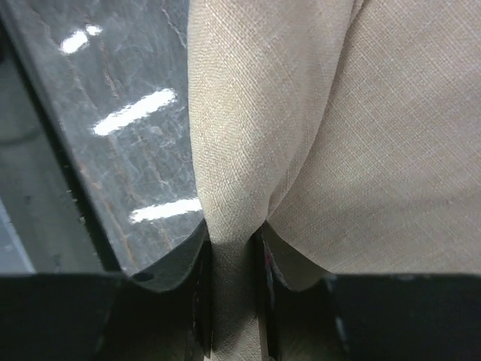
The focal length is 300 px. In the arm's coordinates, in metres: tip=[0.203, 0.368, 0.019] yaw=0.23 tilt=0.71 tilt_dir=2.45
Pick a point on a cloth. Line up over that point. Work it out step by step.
Cloth: pixel (334, 109)
Going straight down, the gripper lands at: (242, 216)
Error right in the image ≈ 0.044 m
Error up in the image ≈ 0.056 m
Image right, in the arm's axes = (cos(yaw), sin(yaw)) = (cos(0.23), sin(0.23)) = (0.974, 0.228)
Image up, in the arm's axes = (-sin(yaw), cos(yaw)) = (-0.228, 0.974)
Move = error right × image right + error up × image up = 0.044 × (0.974, 0.228) + 0.056 × (-0.228, 0.974) = (0.030, 0.065) m
New position = tip + move = (0.203, 0.368) + (0.030, 0.065) = (0.233, 0.433) m
Distance to move = √(0.030² + 0.065²) = 0.072 m
Lined up to begin with (within 0.02 m)? 0.072 ≥ 0.02, so no
